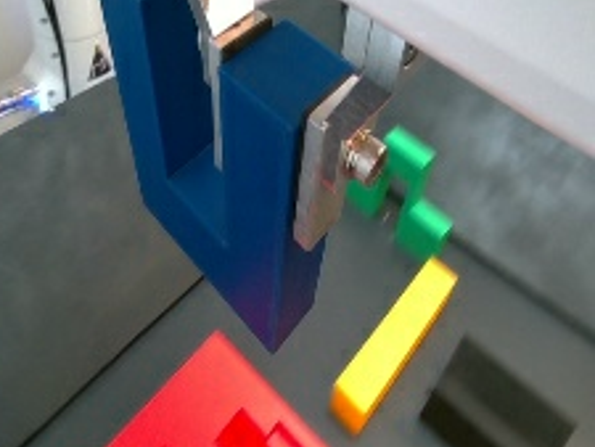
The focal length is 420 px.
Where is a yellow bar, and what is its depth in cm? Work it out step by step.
Location: (374, 371)
Edge pixels: (339, 419), (445, 267)
Apparent size = sqrt((445 - 339)^2 + (419 - 267)^2) = 185 px
True size ≈ 20.7 cm
Depth = focal length * true size / apparent size = 420 * 20.7 / 185 = 47.0 cm
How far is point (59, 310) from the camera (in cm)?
42.7
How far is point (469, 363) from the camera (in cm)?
45.8
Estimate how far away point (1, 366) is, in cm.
39.5
